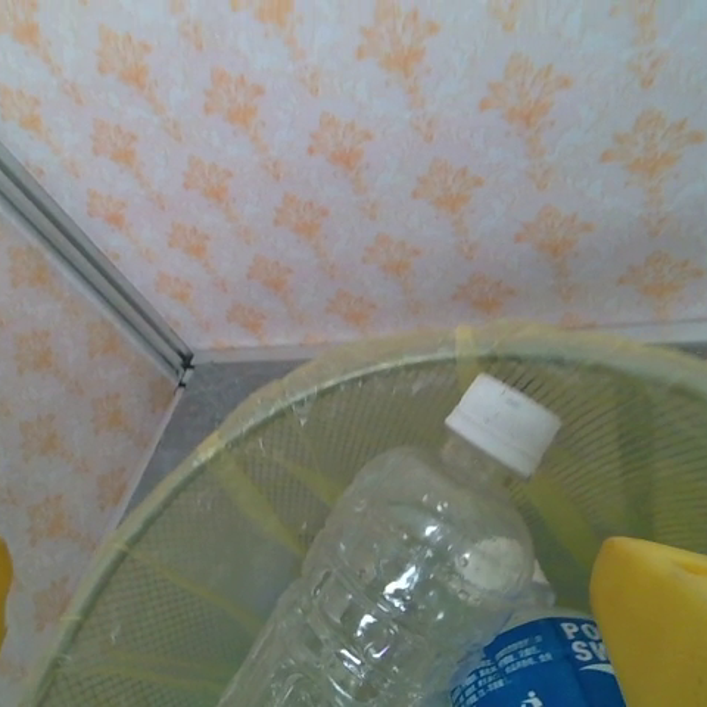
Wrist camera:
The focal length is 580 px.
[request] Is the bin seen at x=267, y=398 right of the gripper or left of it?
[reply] With respect to the fingers, the bin seen at x=267, y=398 is located on the left.
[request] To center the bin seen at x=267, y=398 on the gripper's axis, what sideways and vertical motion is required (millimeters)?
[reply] The sideways and vertical offset from the gripper's axis to the bin seen at x=267, y=398 is 14 millimeters left and 42 millimeters down.
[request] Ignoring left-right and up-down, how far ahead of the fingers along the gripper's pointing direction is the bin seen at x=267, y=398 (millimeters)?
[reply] To be level with the bin seen at x=267, y=398, the gripper must still advance 123 millimeters.
